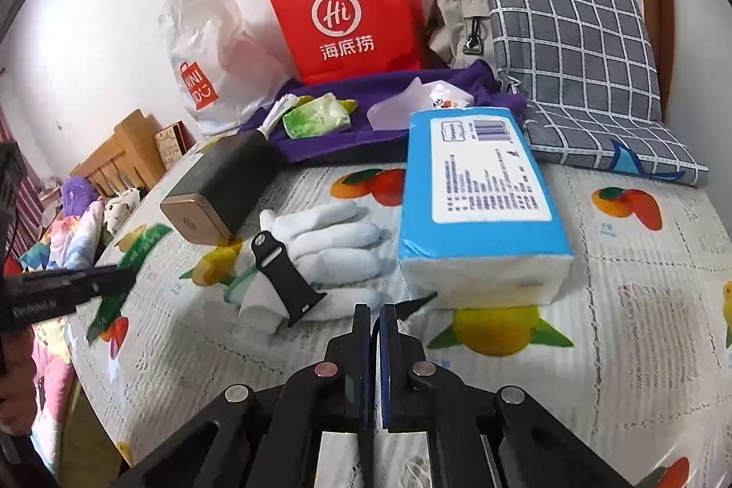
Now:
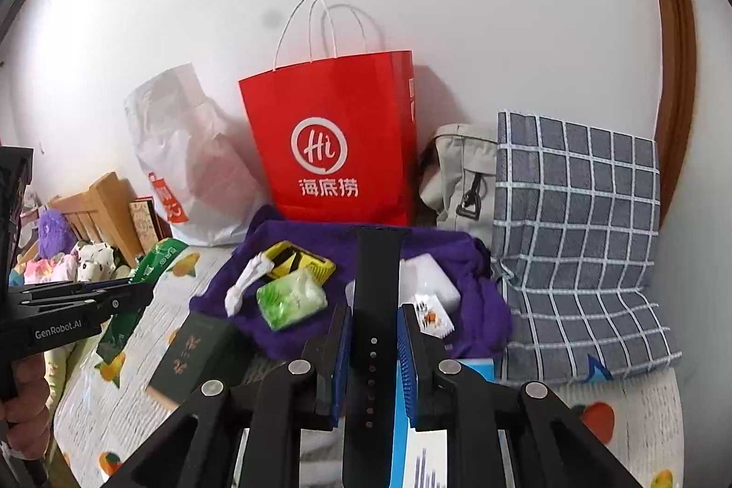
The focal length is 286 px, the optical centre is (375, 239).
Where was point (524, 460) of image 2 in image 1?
on the gripper
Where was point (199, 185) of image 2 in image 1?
[229, 62]
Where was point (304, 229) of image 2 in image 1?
[327, 85]
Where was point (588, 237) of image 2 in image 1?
[586, 60]
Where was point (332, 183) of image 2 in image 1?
[350, 43]
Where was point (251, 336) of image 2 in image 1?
[276, 145]
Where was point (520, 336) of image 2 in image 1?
[536, 118]
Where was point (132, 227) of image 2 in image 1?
[158, 157]
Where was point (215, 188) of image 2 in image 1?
[244, 65]
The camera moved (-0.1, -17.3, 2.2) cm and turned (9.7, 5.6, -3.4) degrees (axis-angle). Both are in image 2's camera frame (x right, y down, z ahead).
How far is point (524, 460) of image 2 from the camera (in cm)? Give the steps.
In image 1: it moves with the camera, so can't triangulate
Depth by eye ≈ 4.4 cm
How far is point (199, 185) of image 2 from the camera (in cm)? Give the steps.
In image 1: (229, 62)
Lens distortion: too large to triangulate
Depth by eye ≈ 37.5 cm
